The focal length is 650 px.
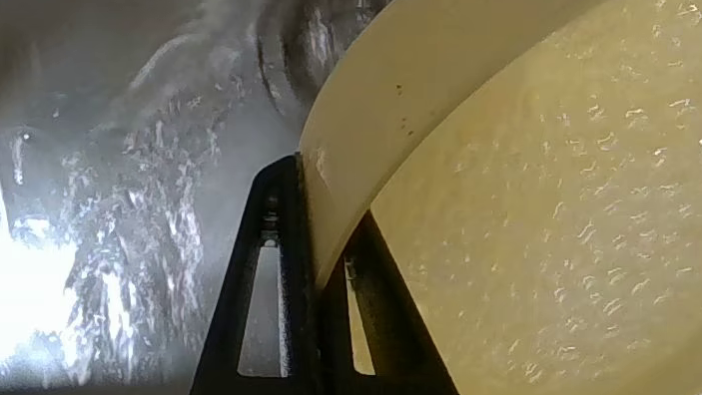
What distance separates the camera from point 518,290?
0.19m

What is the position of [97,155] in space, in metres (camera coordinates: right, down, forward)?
(-0.157, -0.027, 0.383)

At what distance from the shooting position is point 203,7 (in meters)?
0.39

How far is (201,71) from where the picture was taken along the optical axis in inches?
15.76

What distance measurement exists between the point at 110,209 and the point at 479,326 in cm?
27.3

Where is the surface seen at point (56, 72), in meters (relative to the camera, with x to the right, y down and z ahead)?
(-0.176, -0.076, 0.365)

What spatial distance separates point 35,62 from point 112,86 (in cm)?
4.7

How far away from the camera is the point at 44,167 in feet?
1.22

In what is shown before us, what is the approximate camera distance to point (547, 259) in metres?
0.19

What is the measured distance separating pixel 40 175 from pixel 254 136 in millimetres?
137

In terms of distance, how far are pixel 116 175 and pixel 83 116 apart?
0.04m

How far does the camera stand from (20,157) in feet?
1.20

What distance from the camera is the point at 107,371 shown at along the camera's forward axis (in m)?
0.40

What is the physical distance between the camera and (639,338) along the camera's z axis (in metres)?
0.20

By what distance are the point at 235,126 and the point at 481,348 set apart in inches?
10.35

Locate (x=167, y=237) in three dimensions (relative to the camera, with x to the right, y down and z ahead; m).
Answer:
(-0.119, 0.026, 0.406)

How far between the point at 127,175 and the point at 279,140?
10.2 centimetres

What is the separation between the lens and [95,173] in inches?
15.10
